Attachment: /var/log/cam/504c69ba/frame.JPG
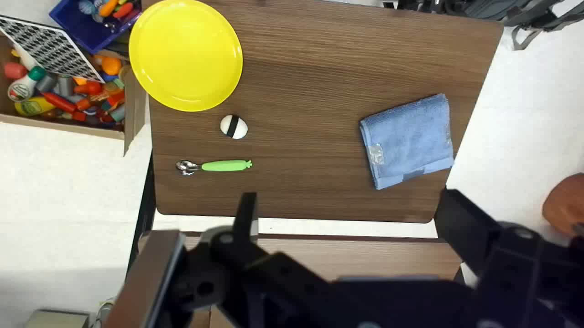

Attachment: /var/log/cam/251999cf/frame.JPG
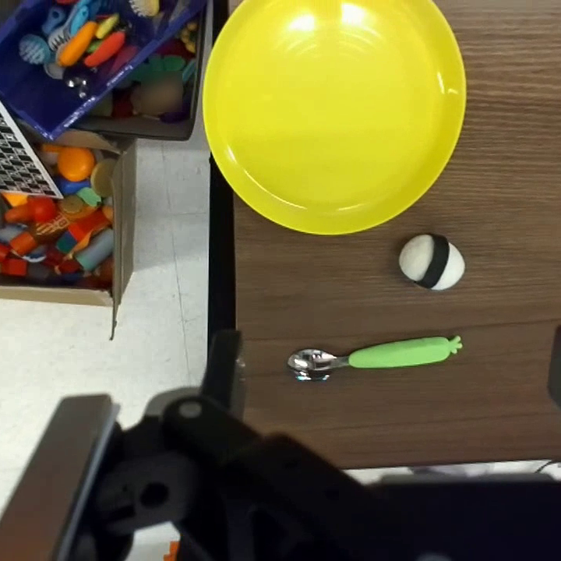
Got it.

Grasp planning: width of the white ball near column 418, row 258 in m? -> 0.050
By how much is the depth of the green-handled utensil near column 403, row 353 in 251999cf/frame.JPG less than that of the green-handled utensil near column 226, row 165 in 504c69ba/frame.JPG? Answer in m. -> 0.178
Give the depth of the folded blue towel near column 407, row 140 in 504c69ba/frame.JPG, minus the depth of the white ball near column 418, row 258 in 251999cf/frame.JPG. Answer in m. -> 0.233
